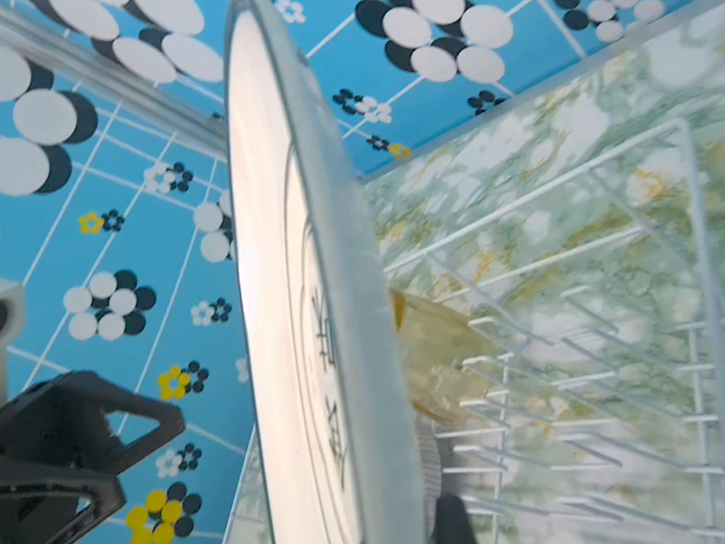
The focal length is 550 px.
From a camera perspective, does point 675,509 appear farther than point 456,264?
No

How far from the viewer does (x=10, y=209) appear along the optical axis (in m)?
0.803

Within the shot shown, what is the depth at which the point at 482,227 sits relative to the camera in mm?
550

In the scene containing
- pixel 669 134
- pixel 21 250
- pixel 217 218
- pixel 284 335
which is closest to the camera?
pixel 284 335

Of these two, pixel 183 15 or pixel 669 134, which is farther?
pixel 183 15

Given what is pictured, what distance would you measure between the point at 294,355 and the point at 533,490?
291 millimetres

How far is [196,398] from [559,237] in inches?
25.55

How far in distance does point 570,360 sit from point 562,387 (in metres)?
0.022

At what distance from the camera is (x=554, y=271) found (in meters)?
0.443

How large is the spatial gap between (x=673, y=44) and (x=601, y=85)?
0.069 metres

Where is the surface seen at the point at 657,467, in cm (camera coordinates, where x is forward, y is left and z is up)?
(32.0, -17.3, -10.6)

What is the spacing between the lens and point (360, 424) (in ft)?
0.230

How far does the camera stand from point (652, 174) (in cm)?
39.1

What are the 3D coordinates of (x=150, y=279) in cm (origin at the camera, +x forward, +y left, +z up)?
(88.2, 32.0, -0.7)

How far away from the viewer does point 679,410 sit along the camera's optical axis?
31.9 cm

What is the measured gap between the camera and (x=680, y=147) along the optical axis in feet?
1.227

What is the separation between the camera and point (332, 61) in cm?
68.4

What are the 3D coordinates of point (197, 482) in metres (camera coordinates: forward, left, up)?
(0.893, 0.244, -0.294)

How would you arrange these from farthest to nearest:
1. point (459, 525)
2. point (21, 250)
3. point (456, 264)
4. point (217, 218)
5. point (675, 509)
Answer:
point (217, 218), point (21, 250), point (456, 264), point (675, 509), point (459, 525)

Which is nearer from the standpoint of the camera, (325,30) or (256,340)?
(256,340)

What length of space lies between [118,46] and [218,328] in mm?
428

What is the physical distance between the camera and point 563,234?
45.0cm

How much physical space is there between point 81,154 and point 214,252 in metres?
0.239
